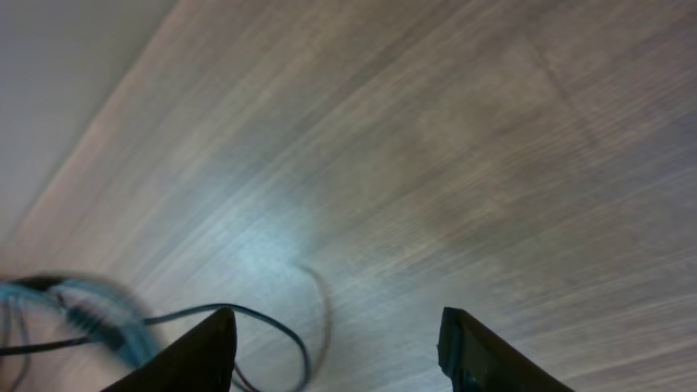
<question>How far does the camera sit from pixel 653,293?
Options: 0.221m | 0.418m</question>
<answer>0.221m</answer>
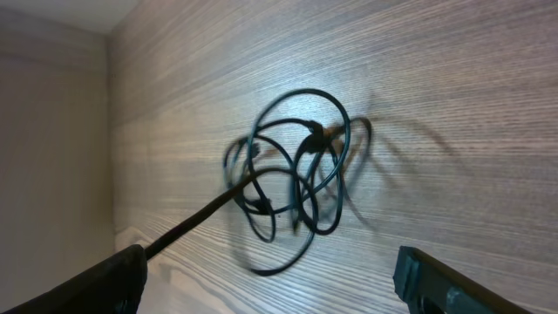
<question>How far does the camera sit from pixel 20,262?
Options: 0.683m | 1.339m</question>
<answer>0.683m</answer>
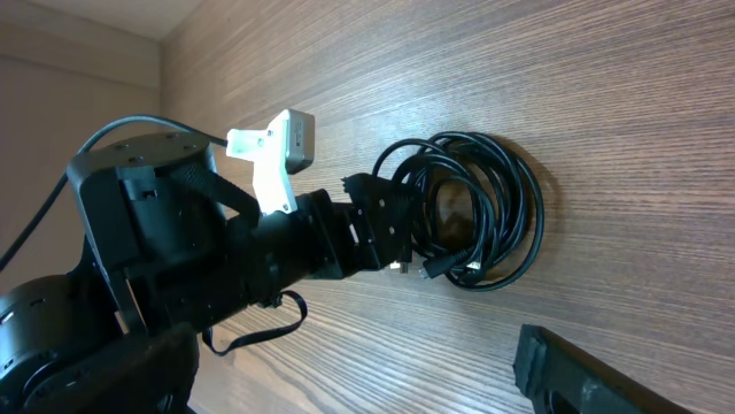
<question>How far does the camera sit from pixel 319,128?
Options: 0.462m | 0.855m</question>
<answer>0.462m</answer>
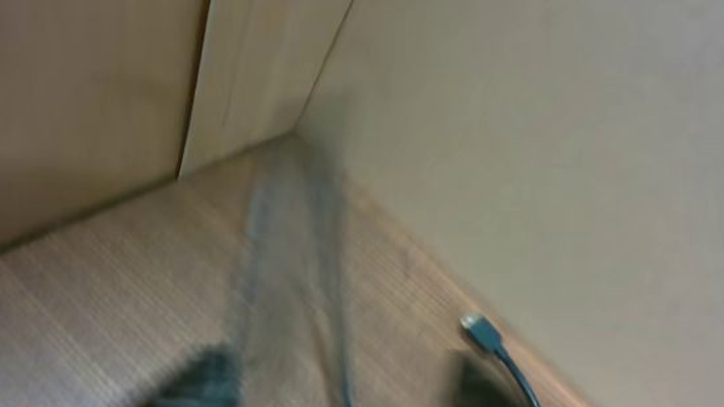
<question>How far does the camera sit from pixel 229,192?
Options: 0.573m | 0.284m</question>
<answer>0.284m</answer>
